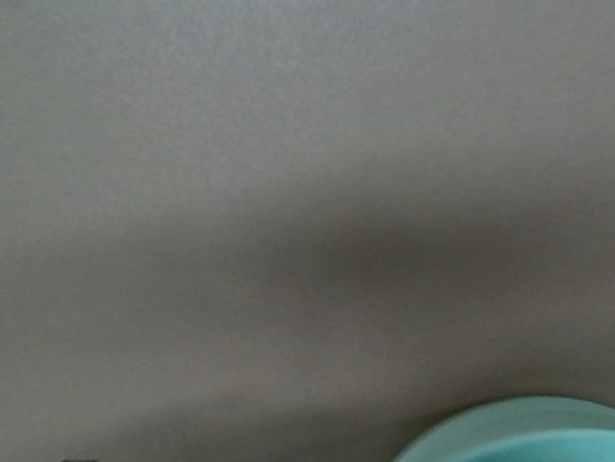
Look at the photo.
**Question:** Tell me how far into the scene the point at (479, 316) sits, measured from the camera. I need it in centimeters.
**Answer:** 20.1 cm.

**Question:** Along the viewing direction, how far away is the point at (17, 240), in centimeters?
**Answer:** 21.0 cm.

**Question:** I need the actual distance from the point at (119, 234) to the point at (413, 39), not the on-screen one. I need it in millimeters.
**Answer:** 90 mm.

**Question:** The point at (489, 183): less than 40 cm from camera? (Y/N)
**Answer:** Y.

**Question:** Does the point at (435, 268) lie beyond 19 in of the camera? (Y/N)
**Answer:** N.

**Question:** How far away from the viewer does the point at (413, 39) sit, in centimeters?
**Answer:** 18.6 cm.

